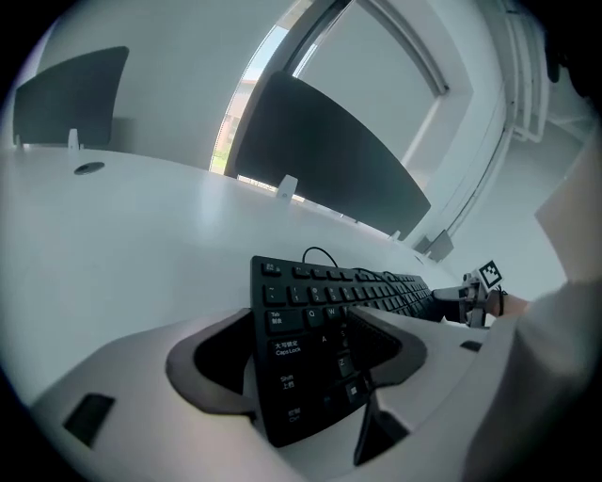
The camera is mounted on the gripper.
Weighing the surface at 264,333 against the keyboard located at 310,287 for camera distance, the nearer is the surface at 264,333.
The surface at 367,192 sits 39.9cm from the camera.
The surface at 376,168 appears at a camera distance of 34.8cm.
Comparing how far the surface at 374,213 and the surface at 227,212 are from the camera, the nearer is the surface at 227,212.
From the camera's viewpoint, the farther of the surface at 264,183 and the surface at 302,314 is the surface at 264,183.
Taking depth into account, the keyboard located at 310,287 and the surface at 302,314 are 2.4cm apart.
